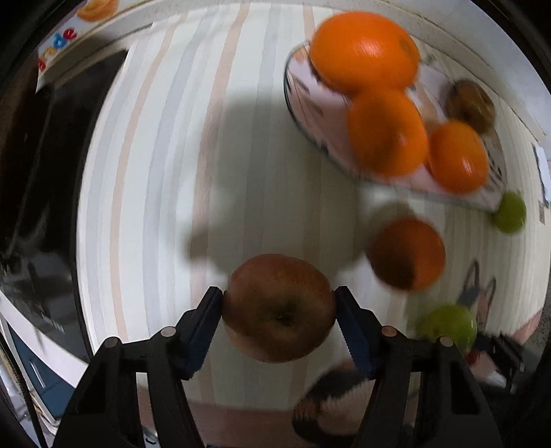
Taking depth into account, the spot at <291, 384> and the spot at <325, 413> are 6 cm apart.
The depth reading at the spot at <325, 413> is 15 cm.
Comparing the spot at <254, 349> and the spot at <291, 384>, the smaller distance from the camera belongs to the spot at <254, 349>.
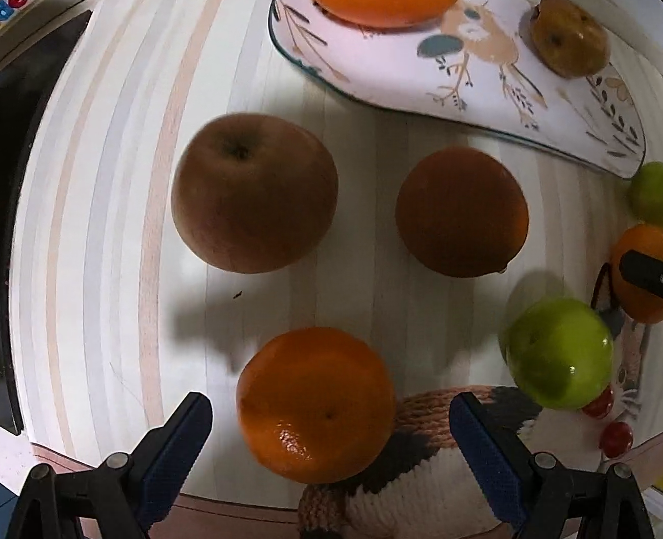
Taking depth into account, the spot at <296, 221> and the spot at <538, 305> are 12 cm apart.
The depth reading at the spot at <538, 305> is 13 cm.
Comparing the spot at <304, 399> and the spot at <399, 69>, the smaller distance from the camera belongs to the spot at <304, 399>.
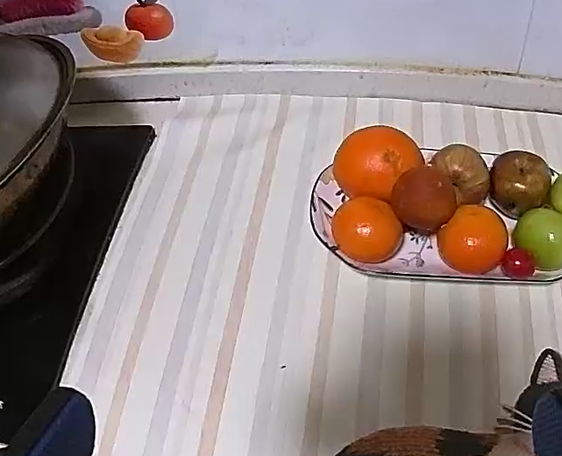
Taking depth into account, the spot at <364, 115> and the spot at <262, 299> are 27 cm apart.
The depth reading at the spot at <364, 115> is 62 cm.
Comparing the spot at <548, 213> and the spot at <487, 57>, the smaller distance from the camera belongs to the spot at <548, 213>.
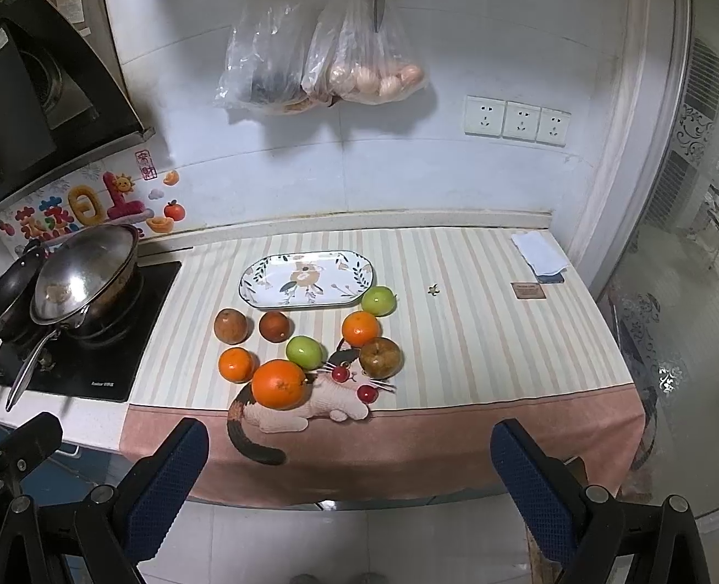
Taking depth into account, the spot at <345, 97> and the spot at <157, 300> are 59 cm apart.
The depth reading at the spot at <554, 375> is 52 cm.
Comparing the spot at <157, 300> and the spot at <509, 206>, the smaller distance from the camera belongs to the spot at <157, 300>.
